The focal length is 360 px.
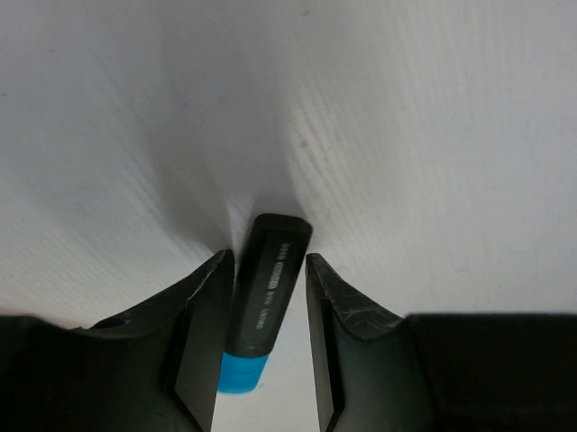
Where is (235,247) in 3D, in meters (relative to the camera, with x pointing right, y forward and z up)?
(-0.019, 0.150, -0.012)

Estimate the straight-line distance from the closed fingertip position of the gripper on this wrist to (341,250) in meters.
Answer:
0.034

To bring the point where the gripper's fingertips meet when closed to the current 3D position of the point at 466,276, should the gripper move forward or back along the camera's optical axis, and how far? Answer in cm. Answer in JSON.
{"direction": "forward", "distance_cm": 3.6}

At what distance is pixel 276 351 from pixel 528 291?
0.149 meters

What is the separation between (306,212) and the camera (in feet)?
0.477

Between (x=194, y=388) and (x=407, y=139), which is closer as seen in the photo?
(x=194, y=388)

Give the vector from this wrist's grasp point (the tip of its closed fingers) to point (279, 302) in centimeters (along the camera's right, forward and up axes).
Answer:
(0.5, 0.2, -1.9)

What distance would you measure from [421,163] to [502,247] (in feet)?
0.248

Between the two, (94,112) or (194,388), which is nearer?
(194,388)

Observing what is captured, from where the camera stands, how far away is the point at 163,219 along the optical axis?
0.137 meters

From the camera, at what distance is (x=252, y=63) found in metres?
0.110

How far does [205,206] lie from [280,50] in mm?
62

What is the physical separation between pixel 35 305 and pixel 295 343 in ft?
0.413

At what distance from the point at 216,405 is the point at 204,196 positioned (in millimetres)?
152

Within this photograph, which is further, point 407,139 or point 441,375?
point 407,139

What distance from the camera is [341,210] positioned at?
0.148m

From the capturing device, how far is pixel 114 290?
0.153m

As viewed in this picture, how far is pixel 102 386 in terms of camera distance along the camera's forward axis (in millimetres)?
50

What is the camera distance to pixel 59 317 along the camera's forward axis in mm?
157

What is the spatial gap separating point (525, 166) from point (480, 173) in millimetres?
21

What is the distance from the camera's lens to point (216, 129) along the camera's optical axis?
12.0 cm

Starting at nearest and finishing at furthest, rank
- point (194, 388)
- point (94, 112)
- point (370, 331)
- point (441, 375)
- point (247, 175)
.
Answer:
point (441, 375) → point (370, 331) → point (194, 388) → point (94, 112) → point (247, 175)

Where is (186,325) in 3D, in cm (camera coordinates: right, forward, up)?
(-2.2, 8.0, -2.4)

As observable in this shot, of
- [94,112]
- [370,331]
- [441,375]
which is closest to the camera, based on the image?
[441,375]

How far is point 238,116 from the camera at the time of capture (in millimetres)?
119

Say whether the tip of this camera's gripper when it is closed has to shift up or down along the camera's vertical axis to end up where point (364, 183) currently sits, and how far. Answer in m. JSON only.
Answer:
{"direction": "up", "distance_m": 0.031}

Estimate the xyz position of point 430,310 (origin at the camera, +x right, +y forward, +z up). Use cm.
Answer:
(8.3, 19.6, -5.1)
